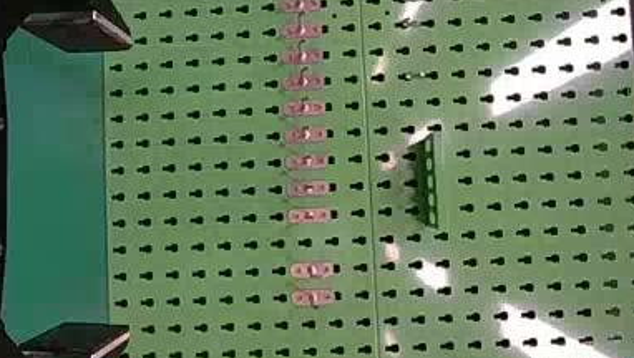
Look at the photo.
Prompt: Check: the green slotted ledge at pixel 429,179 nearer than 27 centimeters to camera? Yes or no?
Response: No

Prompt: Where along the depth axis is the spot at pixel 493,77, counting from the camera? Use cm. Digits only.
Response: 67.3

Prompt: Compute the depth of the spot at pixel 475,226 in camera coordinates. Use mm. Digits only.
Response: 657

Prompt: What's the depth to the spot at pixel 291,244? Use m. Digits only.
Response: 0.656

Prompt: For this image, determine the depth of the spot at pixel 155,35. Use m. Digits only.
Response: 0.682

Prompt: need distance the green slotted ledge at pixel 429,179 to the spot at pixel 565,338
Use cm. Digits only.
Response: 38.8

